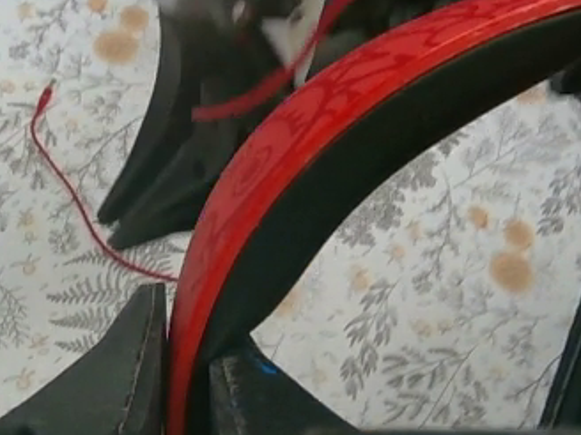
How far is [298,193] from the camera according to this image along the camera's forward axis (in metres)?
0.11

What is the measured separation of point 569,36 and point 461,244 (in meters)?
0.54

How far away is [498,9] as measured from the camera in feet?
0.35

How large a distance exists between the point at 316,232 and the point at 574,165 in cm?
66.5

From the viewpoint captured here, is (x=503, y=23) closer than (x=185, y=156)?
Yes

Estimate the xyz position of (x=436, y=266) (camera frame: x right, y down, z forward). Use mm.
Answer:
(122, 42, 616)

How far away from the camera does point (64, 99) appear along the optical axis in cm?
58.4

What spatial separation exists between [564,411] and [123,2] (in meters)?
0.53

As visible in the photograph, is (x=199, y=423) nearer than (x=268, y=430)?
No

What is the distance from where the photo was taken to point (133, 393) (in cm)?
8.8

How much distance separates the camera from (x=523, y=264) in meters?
0.64

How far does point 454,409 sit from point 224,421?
1.672ft

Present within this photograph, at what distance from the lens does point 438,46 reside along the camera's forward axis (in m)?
0.10

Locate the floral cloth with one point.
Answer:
(2, 236)

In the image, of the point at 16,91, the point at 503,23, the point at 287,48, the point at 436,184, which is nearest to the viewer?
the point at 503,23

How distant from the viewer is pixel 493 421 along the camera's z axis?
56.5 centimetres

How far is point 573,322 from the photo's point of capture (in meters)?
0.63

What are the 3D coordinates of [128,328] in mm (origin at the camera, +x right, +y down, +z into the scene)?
(-28, 19, 116)
